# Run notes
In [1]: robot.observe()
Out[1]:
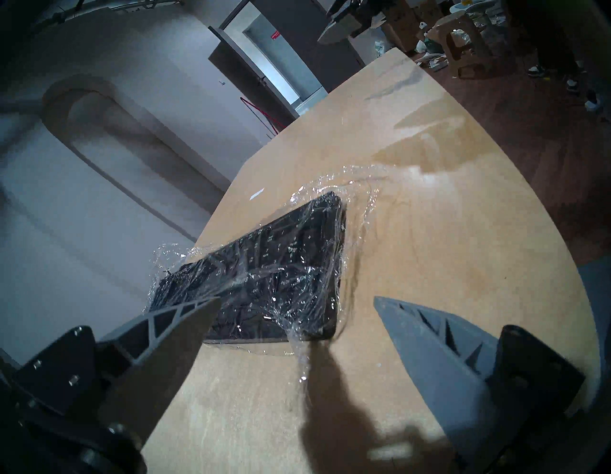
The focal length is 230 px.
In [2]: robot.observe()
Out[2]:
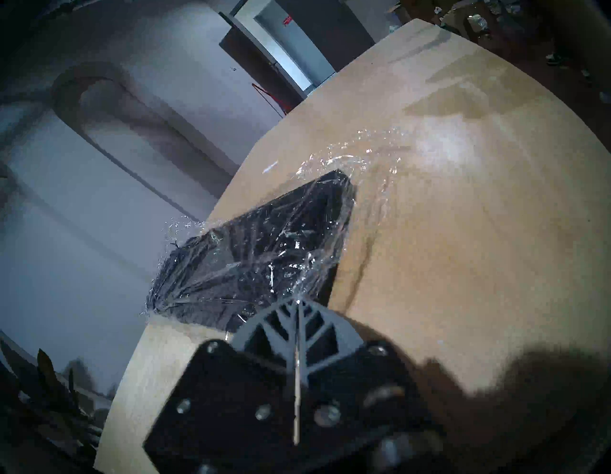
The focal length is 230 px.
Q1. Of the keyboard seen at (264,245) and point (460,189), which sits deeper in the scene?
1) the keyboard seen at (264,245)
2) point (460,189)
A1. 1) the keyboard seen at (264,245)

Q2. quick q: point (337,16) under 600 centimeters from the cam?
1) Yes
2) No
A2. 1) Yes

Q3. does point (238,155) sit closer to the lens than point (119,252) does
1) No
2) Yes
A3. 1) No

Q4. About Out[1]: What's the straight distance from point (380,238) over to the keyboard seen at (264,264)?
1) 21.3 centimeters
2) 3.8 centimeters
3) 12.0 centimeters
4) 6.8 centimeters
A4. 3) 12.0 centimeters

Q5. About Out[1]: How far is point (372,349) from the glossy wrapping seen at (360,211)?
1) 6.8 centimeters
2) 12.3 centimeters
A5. 2) 12.3 centimeters

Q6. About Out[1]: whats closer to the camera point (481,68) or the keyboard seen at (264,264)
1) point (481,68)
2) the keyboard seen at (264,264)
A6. 2) the keyboard seen at (264,264)

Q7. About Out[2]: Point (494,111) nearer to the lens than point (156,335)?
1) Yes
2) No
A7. 1) Yes

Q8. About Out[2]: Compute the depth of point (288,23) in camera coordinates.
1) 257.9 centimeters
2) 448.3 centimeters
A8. 2) 448.3 centimeters

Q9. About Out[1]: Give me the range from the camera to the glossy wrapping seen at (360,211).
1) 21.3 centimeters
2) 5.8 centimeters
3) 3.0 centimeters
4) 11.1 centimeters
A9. 1) 21.3 centimeters

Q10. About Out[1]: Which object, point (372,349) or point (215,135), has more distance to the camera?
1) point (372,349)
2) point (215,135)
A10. 2) point (215,135)

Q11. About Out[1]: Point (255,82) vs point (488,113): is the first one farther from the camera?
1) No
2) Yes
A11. 2) Yes

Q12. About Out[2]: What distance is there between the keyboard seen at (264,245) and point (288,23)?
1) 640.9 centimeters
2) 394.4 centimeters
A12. 1) 640.9 centimeters

